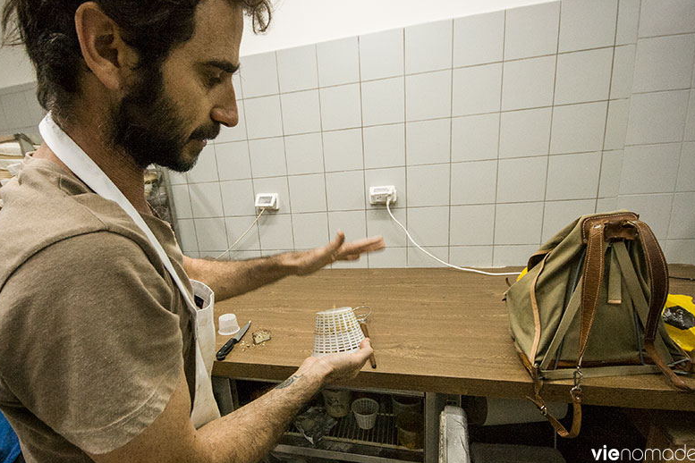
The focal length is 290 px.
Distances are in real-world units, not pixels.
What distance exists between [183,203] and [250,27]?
3.11ft

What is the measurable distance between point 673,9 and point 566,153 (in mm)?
551

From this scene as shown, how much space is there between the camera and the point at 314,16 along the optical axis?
124 cm

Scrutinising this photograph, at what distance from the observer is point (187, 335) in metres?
0.57

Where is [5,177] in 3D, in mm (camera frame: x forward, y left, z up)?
(1130, 1357, 215)

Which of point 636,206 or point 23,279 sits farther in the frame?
point 636,206

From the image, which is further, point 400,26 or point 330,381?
point 400,26

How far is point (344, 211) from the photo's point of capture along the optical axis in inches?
55.0

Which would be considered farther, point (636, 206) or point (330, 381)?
point (636, 206)

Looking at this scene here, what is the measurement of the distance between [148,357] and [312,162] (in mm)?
1124

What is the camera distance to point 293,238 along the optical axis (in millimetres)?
1479

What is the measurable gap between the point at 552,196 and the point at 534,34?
64 centimetres

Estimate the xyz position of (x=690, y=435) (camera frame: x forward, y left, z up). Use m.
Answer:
(0.64, -0.76, -0.45)

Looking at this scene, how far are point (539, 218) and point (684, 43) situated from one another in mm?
756

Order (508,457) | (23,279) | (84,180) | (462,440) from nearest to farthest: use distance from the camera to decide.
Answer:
(23,279)
(84,180)
(462,440)
(508,457)

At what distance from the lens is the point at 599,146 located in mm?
1138

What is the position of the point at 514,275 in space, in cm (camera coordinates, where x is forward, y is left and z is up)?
(121, -71, -19)

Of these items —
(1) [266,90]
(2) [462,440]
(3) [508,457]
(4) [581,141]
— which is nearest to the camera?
(2) [462,440]

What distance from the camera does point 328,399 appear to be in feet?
3.50

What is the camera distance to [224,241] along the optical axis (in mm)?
1553

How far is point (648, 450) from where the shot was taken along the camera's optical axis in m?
0.71

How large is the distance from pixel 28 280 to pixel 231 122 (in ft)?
1.31

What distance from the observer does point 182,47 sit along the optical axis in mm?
462
